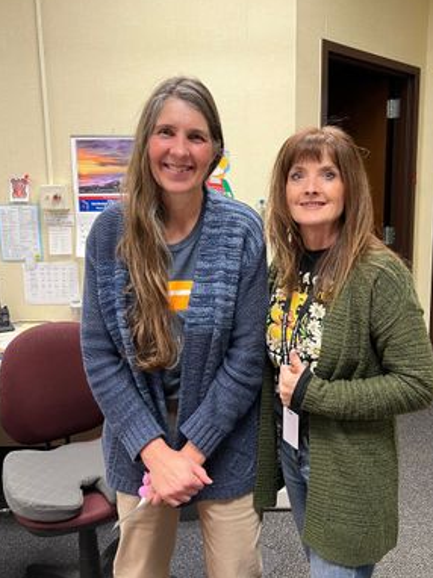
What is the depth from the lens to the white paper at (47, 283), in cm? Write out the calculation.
Edge pixels: (23, 283), (79, 283)
Physical span across the view ~ 26.4 cm
Apparent span = 79 - 23 = 56 px
Focal length ~ 540 px
Distance = focal length * physical span / apparent span = 540 * 26.4 / 56 = 254.6 cm
